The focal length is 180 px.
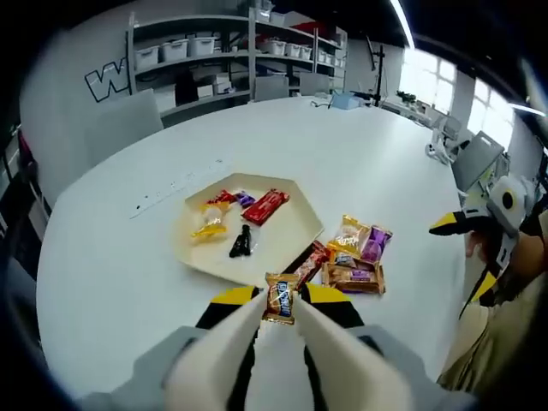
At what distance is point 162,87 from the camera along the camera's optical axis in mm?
1412

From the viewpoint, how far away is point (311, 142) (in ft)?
1.690

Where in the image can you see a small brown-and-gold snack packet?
[281, 300]

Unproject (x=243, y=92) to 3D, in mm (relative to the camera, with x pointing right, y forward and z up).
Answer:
(-425, 1908, 1409)

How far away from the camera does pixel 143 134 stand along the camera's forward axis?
68.4 centimetres

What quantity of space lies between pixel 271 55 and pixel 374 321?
274.8cm

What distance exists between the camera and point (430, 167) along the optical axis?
462mm

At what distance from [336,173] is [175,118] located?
2.215 metres

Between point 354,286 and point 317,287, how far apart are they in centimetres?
12.1

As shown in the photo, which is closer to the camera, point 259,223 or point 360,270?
point 360,270

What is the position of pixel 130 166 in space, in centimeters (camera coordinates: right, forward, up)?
(-48.7, 44.1, 13.1)

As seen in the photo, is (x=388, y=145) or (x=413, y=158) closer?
(x=413, y=158)

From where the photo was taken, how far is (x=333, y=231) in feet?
0.869

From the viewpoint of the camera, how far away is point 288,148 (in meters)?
0.477

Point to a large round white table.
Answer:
(120, 257)

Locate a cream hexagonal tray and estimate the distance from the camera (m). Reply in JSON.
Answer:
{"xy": [291, 232], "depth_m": 0.257}

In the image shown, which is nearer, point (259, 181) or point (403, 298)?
point (403, 298)

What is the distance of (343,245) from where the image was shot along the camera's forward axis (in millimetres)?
231

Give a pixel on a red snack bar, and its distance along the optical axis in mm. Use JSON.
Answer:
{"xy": [312, 261], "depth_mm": 213}

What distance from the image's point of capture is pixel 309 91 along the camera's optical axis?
214.1 centimetres

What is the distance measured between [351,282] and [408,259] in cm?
12.1
